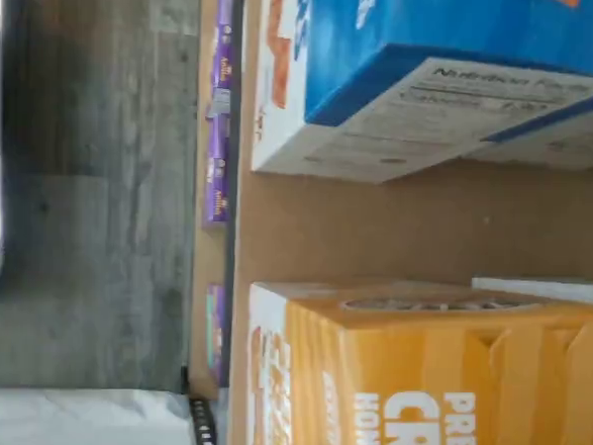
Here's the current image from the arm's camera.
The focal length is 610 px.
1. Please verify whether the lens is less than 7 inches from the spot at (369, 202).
No
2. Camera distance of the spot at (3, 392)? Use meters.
About 0.943 meters
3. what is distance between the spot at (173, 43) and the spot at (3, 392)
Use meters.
About 0.619 meters
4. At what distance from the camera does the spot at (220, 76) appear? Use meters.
About 0.790 meters
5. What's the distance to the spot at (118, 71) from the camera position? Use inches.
About 40.5 inches
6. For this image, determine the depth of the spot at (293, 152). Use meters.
About 0.256 meters
